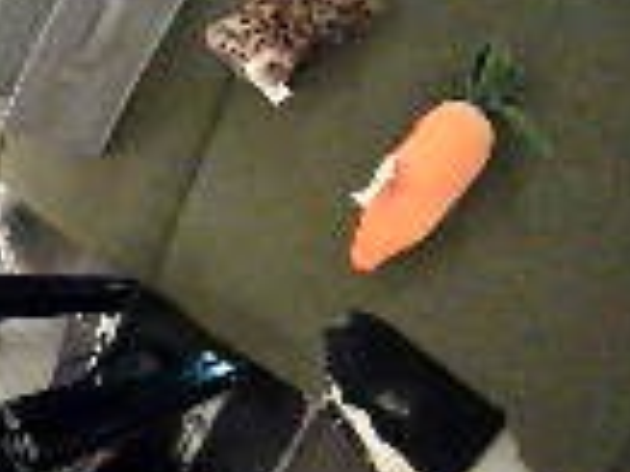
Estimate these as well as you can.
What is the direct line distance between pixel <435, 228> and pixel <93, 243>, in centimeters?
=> It's about 48.4 centimeters.
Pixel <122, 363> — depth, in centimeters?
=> 57.6 centimeters, roughly.
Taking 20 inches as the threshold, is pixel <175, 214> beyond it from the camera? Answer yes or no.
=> No.
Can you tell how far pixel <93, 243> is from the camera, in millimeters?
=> Roughly 493 millimeters.
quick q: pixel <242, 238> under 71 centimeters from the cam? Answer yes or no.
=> Yes.
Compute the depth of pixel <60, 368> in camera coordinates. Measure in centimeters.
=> Around 64.0 centimeters.
